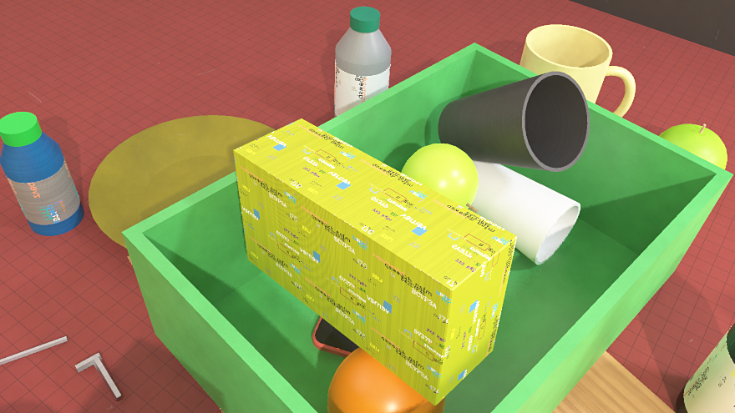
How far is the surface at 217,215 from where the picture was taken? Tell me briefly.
Estimated at 46.9 cm.
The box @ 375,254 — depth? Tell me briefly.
Approximately 35.2 cm.
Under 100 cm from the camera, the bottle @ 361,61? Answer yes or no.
Yes
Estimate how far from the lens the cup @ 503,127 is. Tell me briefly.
Close to 48.9 cm.
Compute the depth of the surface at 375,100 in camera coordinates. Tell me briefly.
Close to 54.4 cm.
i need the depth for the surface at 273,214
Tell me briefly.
Around 41.7 cm.
